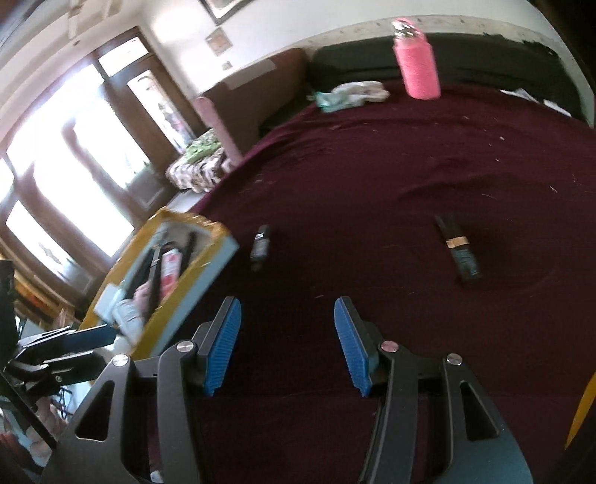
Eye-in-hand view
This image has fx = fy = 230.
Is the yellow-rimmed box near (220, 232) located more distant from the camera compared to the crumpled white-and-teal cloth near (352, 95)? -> no
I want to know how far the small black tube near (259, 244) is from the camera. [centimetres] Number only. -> 26.1
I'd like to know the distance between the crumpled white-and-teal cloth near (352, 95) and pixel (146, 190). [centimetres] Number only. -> 288.1
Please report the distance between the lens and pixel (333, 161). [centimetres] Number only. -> 32.2
